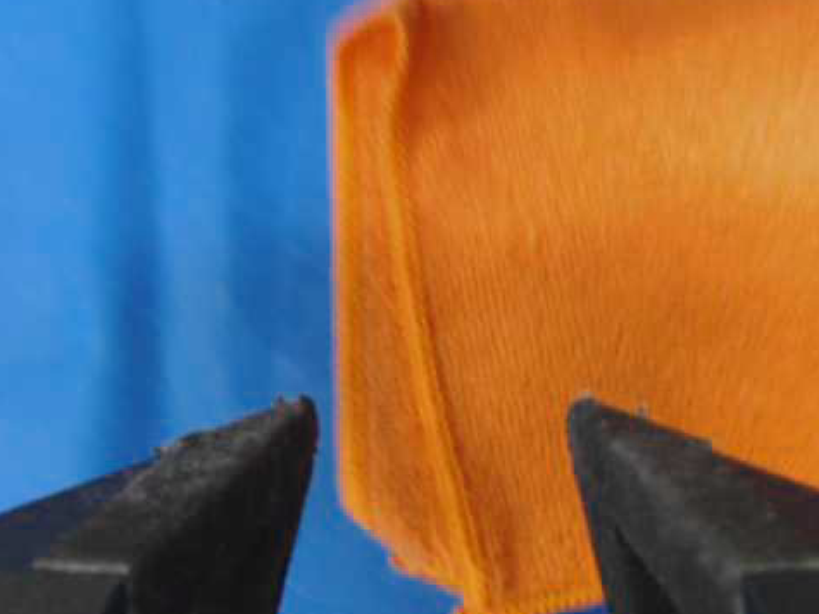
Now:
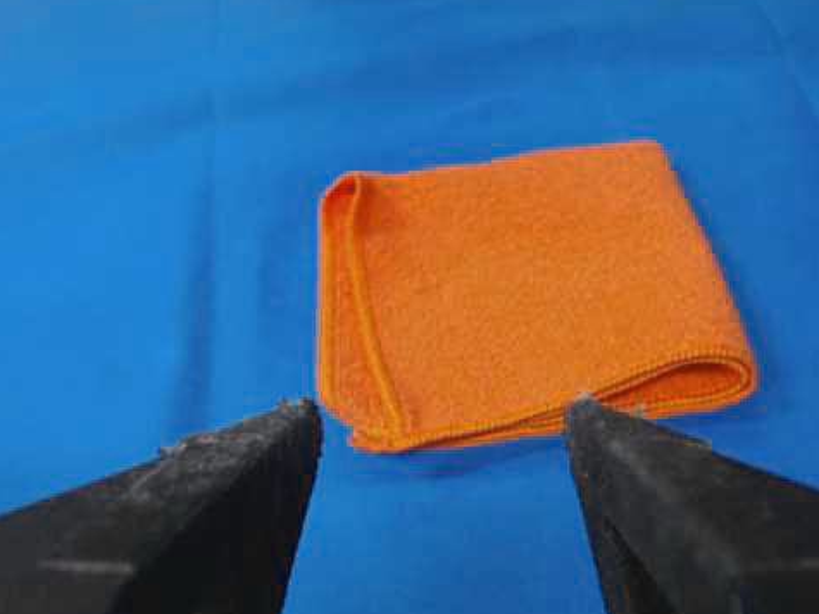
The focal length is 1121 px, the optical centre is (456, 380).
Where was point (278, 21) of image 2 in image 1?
out of view
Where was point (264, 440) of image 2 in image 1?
on the gripper
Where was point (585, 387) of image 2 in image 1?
hidden
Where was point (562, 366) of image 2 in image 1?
hidden
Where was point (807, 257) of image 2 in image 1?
out of view
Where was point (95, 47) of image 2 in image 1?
out of view
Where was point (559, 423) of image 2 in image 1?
hidden
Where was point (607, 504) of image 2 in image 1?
on the gripper
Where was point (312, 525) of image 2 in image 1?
out of view
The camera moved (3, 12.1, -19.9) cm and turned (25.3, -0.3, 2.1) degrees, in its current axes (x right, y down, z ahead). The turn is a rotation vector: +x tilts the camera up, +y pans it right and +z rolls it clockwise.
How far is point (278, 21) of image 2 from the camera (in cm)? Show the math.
Match in image 1: out of view, so can't triangulate
Estimated depth ≈ 65.6 cm
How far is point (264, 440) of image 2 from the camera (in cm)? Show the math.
Match in image 1: it moves with the camera, so can't triangulate
Estimated depth ≈ 13.0 cm
